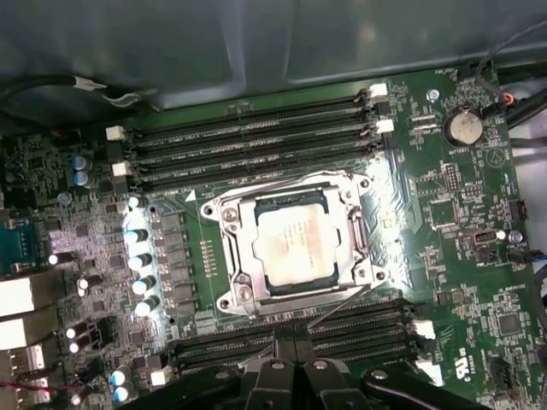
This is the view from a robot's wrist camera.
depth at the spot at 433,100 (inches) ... 8.1
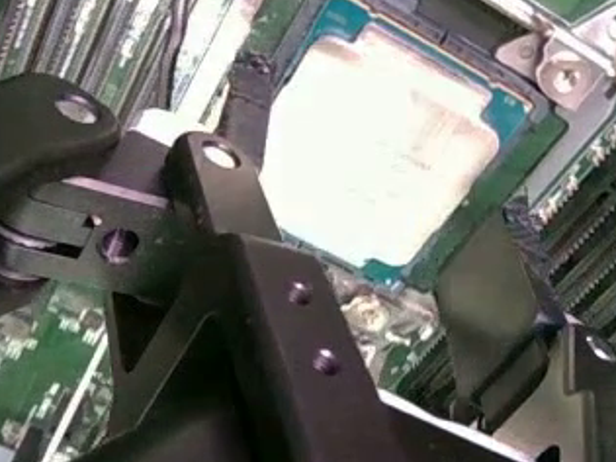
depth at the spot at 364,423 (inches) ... 2.9
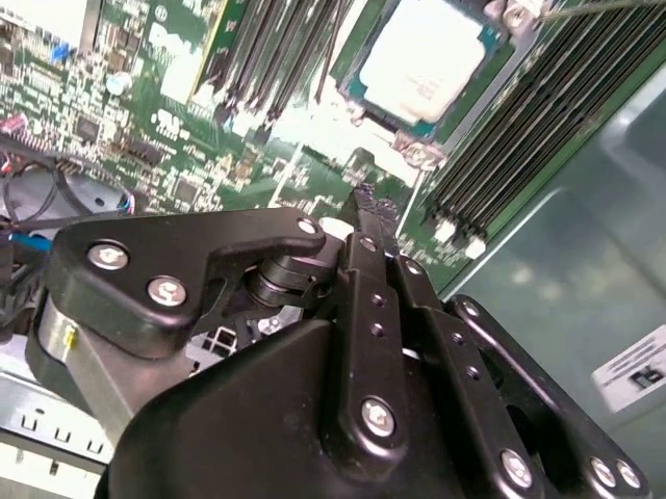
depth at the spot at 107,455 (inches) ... 9.6
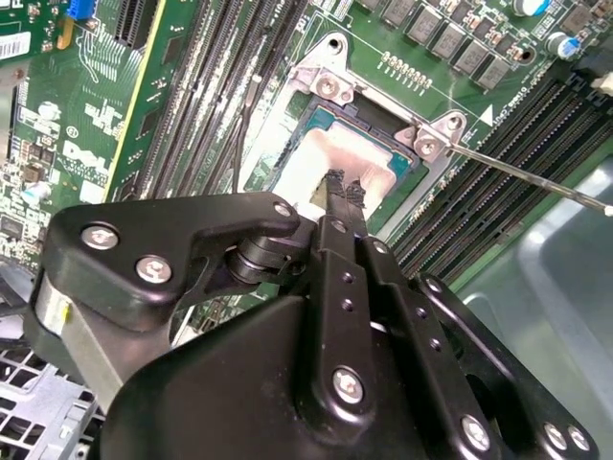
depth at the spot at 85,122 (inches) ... 6.4
